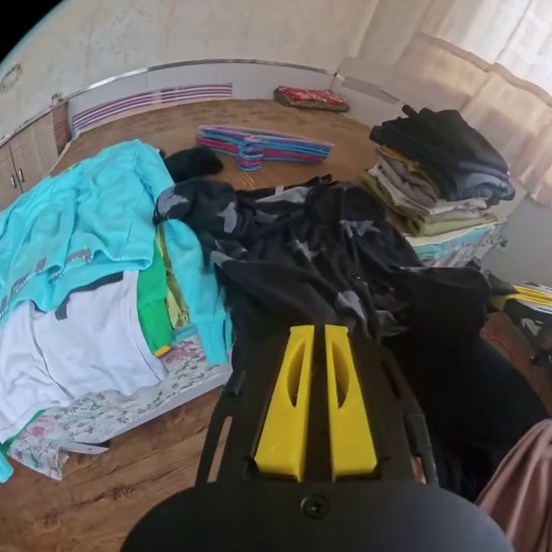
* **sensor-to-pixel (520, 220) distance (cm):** 100
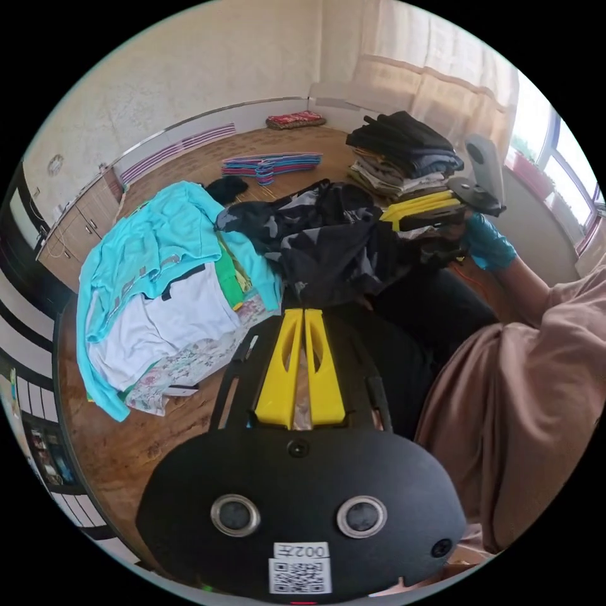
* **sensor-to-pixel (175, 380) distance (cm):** 52
